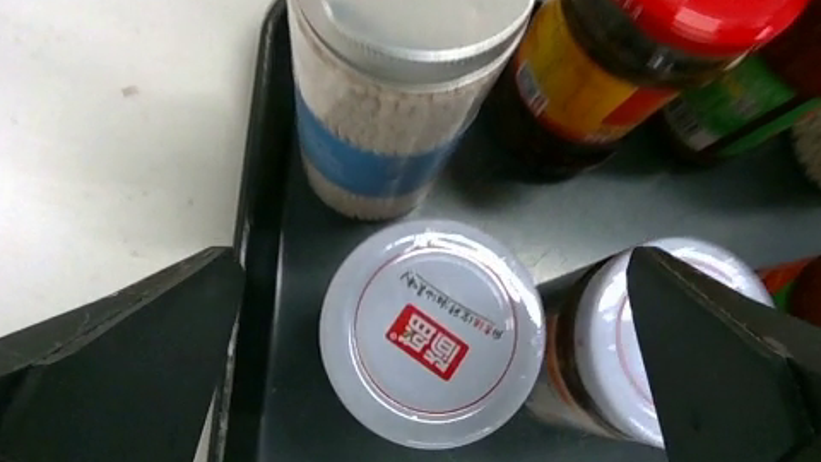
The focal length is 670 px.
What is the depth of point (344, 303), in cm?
17.6
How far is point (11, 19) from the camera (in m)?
0.273
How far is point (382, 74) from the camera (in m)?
0.148
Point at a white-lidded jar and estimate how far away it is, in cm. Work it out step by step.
Location: (433, 317)
Edge pixels: (432, 221), (432, 447)
Apparent span = 447 - 221 = 226 px
Physical span ≈ 6.0 cm
Depth = focal length * physical span / apparent span = 670 * 6.0 / 226 = 17.8 cm
